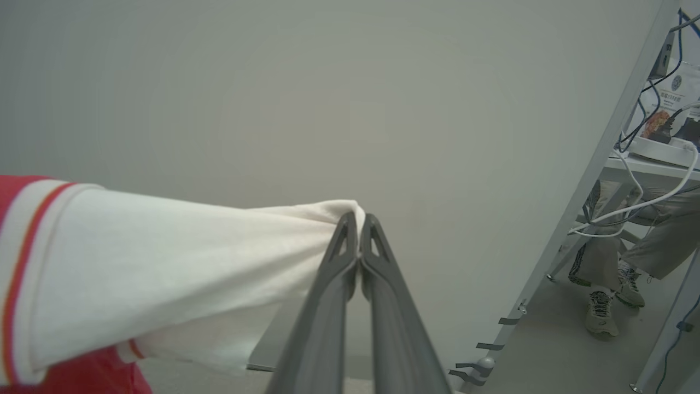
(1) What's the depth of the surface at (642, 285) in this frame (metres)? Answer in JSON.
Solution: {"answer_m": 1.381}
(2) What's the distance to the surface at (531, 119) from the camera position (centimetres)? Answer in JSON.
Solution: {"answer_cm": 42.4}
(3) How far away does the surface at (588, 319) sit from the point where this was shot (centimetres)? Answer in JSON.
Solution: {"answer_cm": 110.0}
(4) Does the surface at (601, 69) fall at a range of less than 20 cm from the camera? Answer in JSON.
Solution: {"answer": false}
